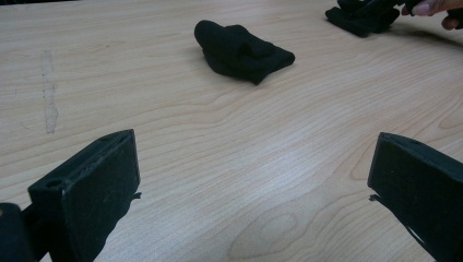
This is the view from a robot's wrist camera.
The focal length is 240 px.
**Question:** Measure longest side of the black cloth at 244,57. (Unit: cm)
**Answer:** 9.5 cm

